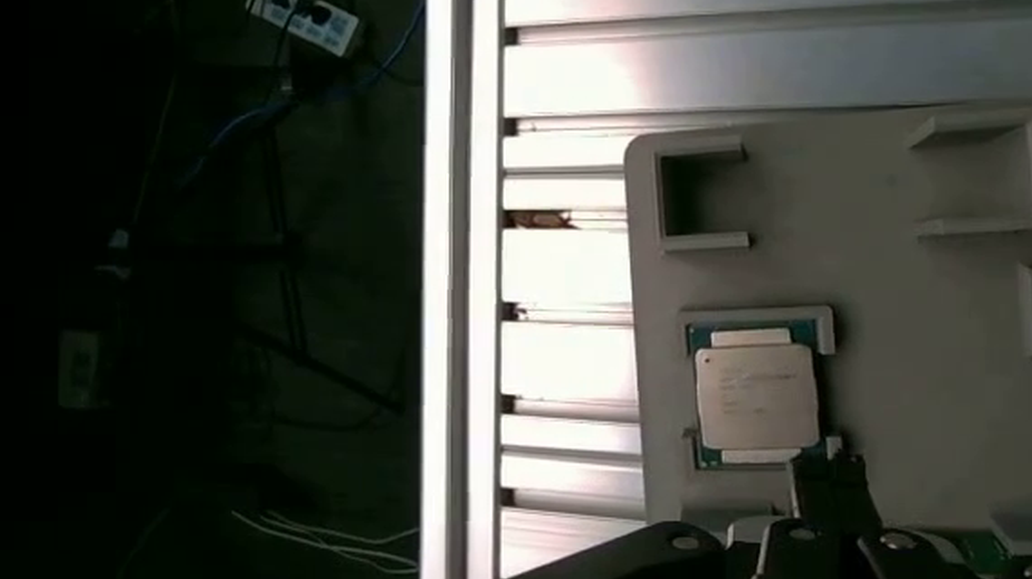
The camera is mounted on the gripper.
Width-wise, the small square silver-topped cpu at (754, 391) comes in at 4.2 cm.
